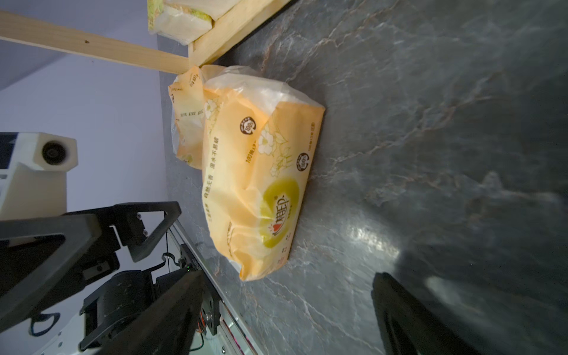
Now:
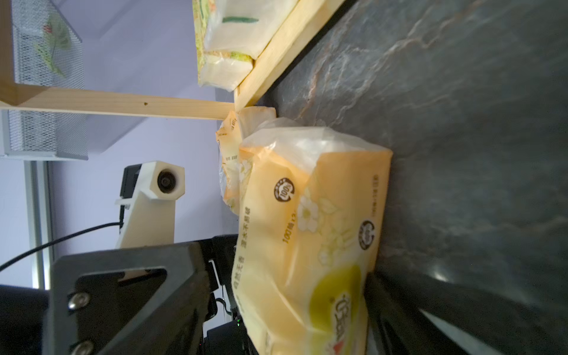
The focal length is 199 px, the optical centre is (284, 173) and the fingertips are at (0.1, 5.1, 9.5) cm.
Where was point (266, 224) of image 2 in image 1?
[232, 150]
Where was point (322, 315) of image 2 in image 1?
[268, 207]
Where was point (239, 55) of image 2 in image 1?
[200, 13]
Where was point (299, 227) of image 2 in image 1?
[259, 151]
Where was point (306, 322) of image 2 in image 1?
[257, 213]
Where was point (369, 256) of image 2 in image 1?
[303, 177]
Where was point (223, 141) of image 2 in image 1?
[178, 96]
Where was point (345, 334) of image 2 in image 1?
[282, 222]
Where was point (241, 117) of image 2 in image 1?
[204, 73]
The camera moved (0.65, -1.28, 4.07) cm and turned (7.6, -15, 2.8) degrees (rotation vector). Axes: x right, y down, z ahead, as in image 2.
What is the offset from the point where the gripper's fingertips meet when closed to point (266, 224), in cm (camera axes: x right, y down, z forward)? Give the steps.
In image 1: (232, 150)
Lens distortion: small, but non-square pixels can throw off triangulation
Estimated depth ≈ 9.3 cm
Right of the camera ≈ -0.9 cm
Down from the camera ≈ 2.2 cm
From the fingertips = (right, down, depth) - fingertips = (-0.9, 2.2, 9.3) - (0.1, 5.1, 9.5) = (-1.0, -2.9, -0.2) cm
Between the fingers? no
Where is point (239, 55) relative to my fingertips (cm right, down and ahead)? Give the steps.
In image 1: (200, 13)
Lens distortion: small
Corrected for the turn = (200, 13) rotated by (-7.6, 15, -2.8) degrees = (255, 64)
Shift in x = 255 - 239 = 16 px
Pixels from centre = 255 - 284 = -29 px
Depth = (focal length × move right - pixels from centre × move ahead) / shift = (199 × 0.65 - (-29) × 4.07) / 16 = (129.35 - (-118.03)) / 16 = 247.38 / 16 = 15.5 cm
Right of the camera ≈ -3.5 cm
Down from the camera ≈ -8.6 cm
From the fingertips = (right, down, depth) - fingertips = (-3.5, -8.6, 15.5) - (0.1, 5.1, 9.5) = (-3.6, -13.7, 6.0) cm
Between the fingers? no
